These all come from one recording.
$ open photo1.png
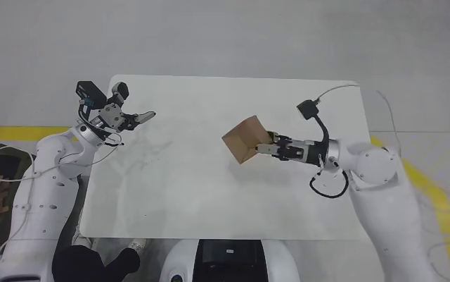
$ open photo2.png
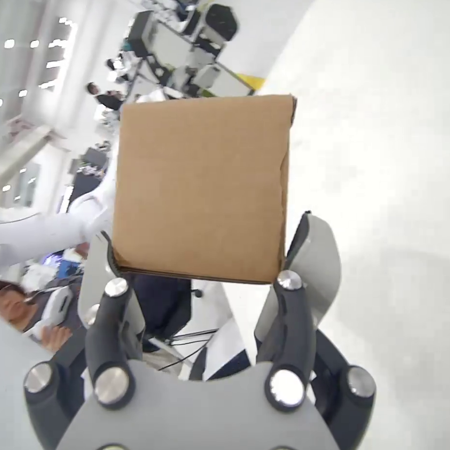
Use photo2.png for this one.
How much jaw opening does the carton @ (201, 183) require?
77 mm

